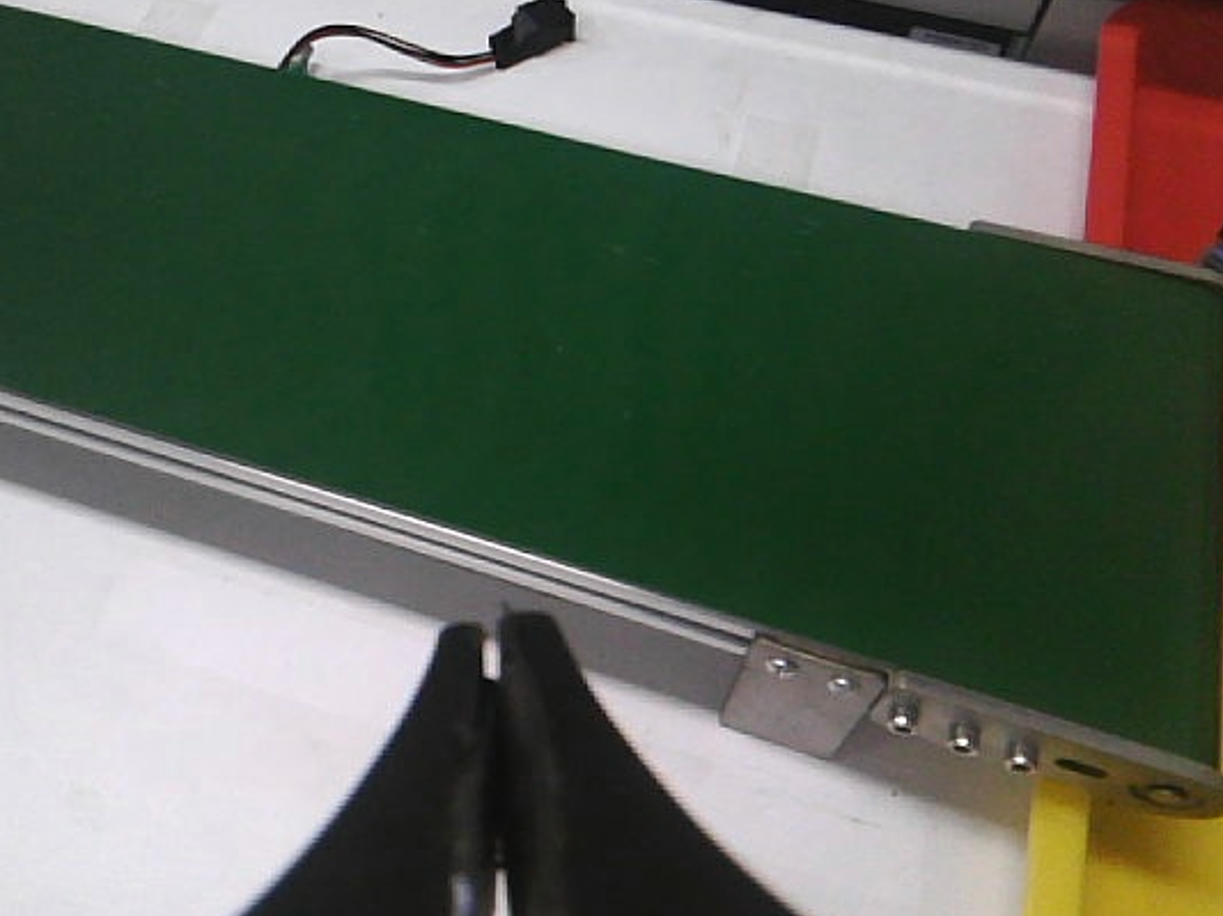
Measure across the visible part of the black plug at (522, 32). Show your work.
Real size ≈ 3.9 cm
Edges: (492, 47), (569, 11)
Size in pixels = √((569 - 492)² + (47 - 11)²) = 85 px
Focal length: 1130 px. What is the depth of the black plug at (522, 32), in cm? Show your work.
Depth = focal length × real size / size in pixels = 1130 × 3.9 / 85 = 51.8 cm
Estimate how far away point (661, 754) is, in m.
0.339
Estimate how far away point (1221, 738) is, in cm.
27.0
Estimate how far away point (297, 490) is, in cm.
31.4
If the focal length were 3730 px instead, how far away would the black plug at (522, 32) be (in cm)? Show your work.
Depth = focal length × real size / size in pixels = 3730 × 3.9 / 85 = 171.1 cm
